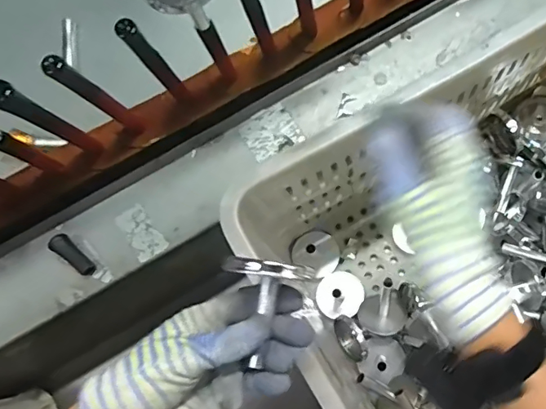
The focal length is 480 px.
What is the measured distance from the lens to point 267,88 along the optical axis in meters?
0.56

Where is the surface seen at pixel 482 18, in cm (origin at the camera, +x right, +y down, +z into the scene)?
(24.9, -22.0, 54.3)

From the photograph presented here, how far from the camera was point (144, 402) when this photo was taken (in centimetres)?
31.2

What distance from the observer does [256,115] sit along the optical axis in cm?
56.9

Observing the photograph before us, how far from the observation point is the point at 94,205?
1.877 feet

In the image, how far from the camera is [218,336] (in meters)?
0.32

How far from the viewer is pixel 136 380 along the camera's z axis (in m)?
0.31

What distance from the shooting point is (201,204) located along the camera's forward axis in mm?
553

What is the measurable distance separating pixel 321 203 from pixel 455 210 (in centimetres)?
29.0

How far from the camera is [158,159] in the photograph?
22.40 inches

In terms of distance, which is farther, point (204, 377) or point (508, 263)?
point (508, 263)

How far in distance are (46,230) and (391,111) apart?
413 millimetres

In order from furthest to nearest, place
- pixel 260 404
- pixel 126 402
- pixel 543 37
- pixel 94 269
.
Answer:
pixel 260 404
pixel 94 269
pixel 543 37
pixel 126 402

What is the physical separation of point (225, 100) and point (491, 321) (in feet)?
1.28

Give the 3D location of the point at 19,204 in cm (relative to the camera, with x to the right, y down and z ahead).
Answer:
(-25.8, 0.3, 56.7)

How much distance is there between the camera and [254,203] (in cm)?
47.6

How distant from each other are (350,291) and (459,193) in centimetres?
39.0

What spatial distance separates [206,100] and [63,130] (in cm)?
14.1

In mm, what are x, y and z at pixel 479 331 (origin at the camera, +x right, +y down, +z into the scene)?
(129, 79, 275)

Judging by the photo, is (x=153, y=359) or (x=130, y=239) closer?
(x=153, y=359)

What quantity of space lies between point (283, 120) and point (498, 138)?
0.29 meters

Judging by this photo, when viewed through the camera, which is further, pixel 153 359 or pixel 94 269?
pixel 94 269

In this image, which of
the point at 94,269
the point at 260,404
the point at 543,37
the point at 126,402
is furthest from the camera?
the point at 260,404
